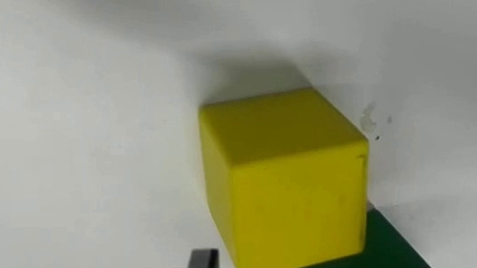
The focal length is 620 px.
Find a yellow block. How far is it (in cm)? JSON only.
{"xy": [297, 205], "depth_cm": 21.4}
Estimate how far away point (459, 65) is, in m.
0.265
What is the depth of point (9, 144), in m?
0.223
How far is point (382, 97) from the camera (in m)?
0.262
